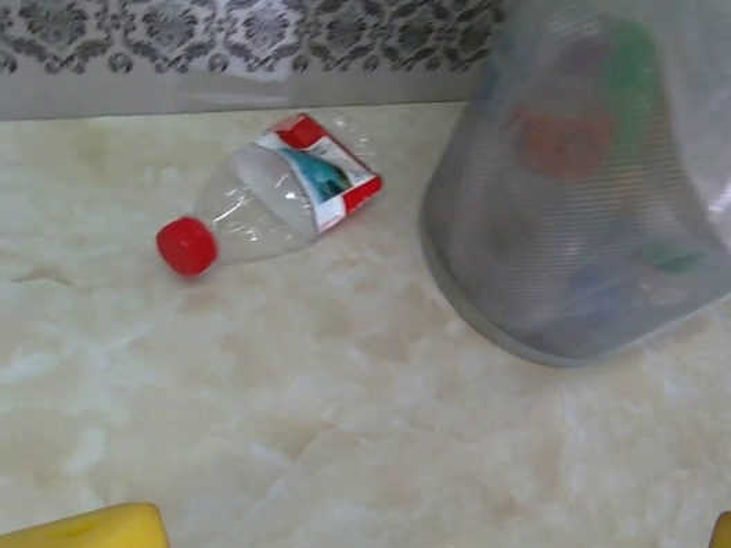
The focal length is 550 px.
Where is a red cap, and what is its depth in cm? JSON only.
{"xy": [186, 242], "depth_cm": 30.3}
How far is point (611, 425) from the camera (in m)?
0.418
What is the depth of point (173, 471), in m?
0.288
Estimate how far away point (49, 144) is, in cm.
33.8
